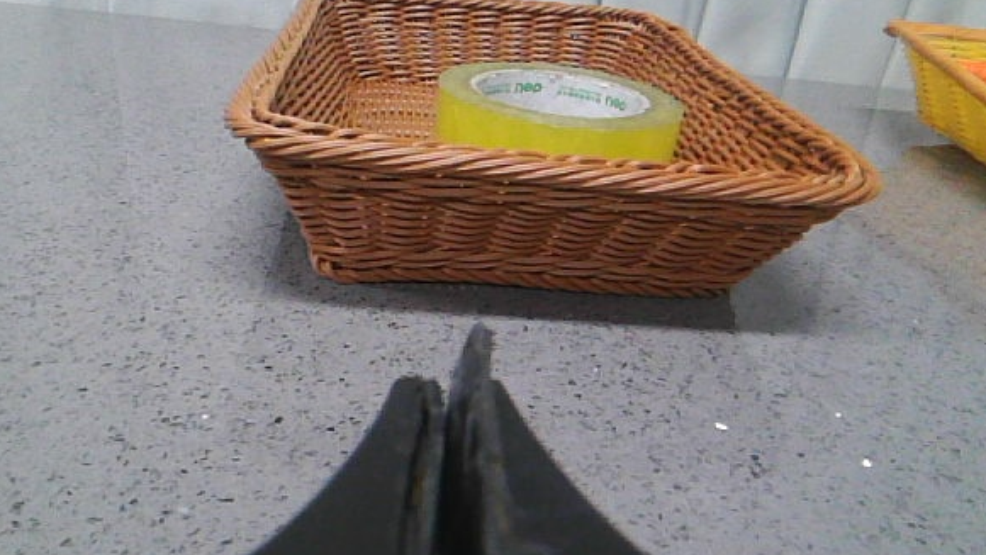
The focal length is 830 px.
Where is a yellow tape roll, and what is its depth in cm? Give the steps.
Position in the image: (577, 126)
Edges: (438, 98), (681, 120)
Size in pixels = sqrt((681 - 438)^2 + (120 - 98)^2) = 244 px
Real size ≈ 10.5 cm
Distance from the camera = focal length * real size / size in pixels = 830 * 10.5 / 244 = 35.7 cm
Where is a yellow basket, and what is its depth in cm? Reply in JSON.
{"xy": [957, 104], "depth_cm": 54.7}
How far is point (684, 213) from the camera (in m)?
0.295
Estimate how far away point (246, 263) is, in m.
0.336
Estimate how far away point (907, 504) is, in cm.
24.2
